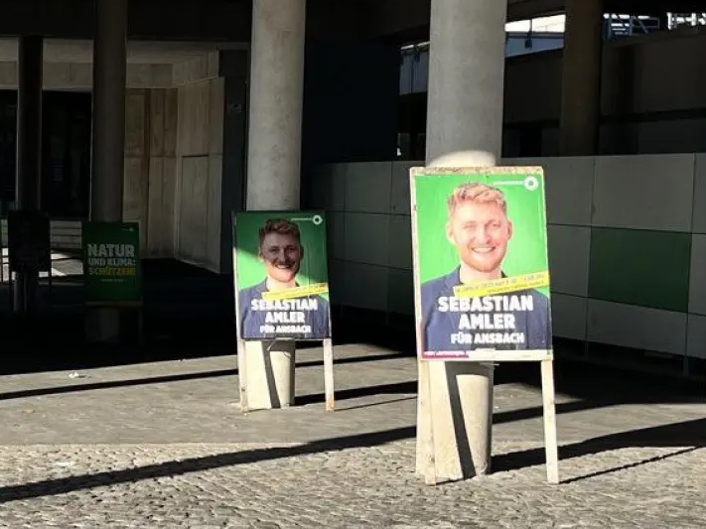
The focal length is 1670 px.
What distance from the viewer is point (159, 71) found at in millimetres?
35572

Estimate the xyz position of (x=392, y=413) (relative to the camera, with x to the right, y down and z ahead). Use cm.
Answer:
(28, 107, 1207)

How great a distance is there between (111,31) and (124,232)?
2.37 meters

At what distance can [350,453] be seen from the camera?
10142 millimetres

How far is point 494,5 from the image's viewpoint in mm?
9592

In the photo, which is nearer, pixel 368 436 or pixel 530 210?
pixel 530 210

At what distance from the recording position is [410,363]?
52.4ft

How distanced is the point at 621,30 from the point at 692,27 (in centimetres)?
712

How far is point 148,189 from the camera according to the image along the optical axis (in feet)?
126

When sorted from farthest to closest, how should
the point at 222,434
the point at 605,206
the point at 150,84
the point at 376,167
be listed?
1. the point at 150,84
2. the point at 376,167
3. the point at 605,206
4. the point at 222,434

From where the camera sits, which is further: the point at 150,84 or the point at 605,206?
the point at 150,84

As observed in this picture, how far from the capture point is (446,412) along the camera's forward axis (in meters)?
9.20

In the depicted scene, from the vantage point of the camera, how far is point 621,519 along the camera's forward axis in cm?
820

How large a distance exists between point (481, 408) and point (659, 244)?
20.0ft

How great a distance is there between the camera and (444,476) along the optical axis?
917 cm

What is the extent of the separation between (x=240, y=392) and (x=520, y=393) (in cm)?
244

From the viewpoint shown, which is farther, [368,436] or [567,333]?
[567,333]

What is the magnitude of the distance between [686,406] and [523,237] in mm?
4319

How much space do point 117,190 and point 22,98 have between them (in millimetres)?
7712

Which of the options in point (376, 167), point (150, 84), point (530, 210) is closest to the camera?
point (530, 210)

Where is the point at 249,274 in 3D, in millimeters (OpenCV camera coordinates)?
(-758, 73, 12234)

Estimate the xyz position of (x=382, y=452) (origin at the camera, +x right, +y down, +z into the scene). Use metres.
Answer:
(0.18, 1.14, 10.20)

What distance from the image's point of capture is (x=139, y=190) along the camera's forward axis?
3892 cm
